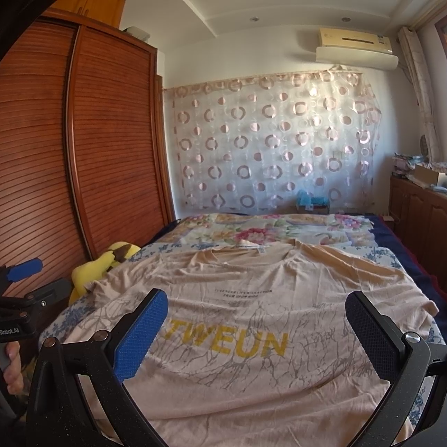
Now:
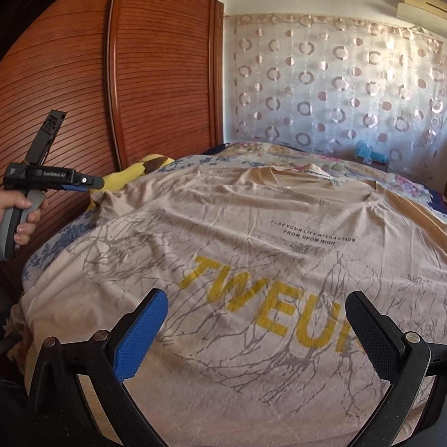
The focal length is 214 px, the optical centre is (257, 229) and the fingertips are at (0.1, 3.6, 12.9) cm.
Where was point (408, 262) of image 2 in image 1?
[314, 295]
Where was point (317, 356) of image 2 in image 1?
[249, 360]
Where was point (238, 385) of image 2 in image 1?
[208, 382]
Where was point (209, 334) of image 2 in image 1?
[187, 359]
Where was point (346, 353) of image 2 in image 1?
[267, 356]
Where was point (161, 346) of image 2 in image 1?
[162, 369]
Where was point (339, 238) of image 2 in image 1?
[261, 292]
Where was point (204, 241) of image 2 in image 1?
[174, 310]
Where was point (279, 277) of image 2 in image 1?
[221, 323]
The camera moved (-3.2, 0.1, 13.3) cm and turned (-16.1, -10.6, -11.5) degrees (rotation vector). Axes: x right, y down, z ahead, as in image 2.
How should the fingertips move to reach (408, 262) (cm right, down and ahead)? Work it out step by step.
Match in image 1: (314, 295)
Lens distortion: too large to triangulate
Depth ≈ 19.7 cm
Right of the camera ≈ 17.2 cm
Down from the camera ≈ 3.8 cm
Offset = (right, down, depth) − fingertips = (17.2, 3.8, 19.7) − (0.1, 3.6, 12.9) = (17.1, 0.2, 6.8) cm
Would the fingertips close on that exact spot? no
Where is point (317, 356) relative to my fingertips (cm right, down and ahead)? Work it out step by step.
Match in image 1: (249, 360)
Lens distortion: too large to triangulate
Depth ≈ 12.9 cm
Right of the camera ≈ 4.4 cm
Down from the camera ≈ 9.1 cm
Offset = (right, down, depth) − fingertips = (4.4, 9.1, 12.9) − (0.1, 3.6, 12.9) = (4.3, 5.5, 0.0) cm
Would the fingertips close on that exact spot? no
